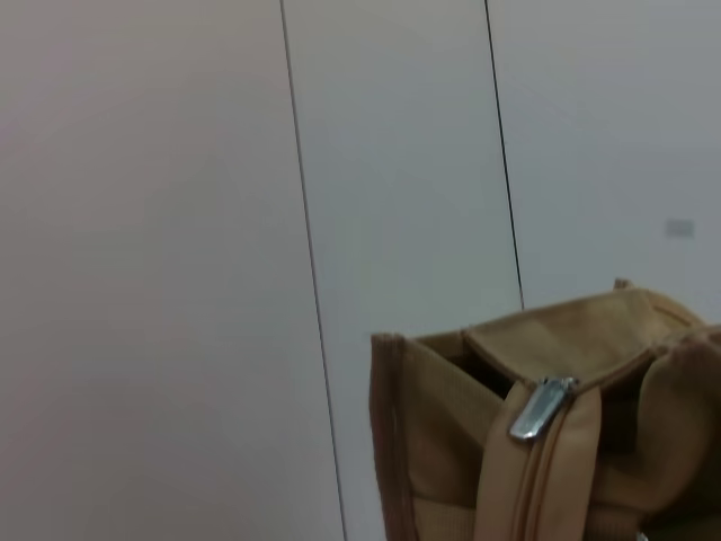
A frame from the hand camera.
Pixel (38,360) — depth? Approx. 15.7 in.
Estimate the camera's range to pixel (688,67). Approx. 30.5 in.
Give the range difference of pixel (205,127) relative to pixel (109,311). Approx. 3.0 in.
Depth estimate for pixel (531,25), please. Approx. 34.8 in.
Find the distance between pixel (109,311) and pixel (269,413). Approx. 6.1 in.
